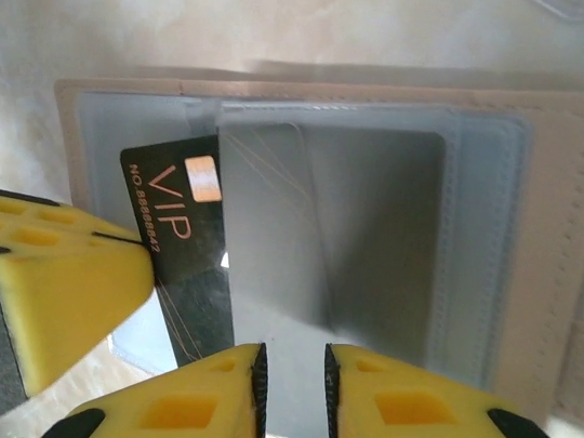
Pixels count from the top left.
Q1. To widen the gap between the black card at (172, 177) and the wallet by nudging only the wallet, which side of the wallet do you touch, right or left, in the camera's view?
A1. Left

Q2. If a cursor moved straight across the picture from right to left, would it pass the wallet before the black card at (172, 177)?
A2. Yes

